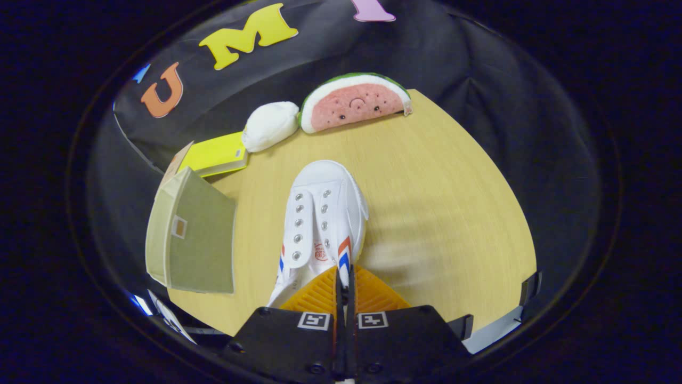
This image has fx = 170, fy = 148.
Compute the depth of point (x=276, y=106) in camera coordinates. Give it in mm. 385
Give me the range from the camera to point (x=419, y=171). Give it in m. 0.309
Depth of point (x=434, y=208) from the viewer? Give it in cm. 26.2
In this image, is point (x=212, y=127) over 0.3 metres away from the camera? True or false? true
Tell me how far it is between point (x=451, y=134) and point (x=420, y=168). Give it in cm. 16.7
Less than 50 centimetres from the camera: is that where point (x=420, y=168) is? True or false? true
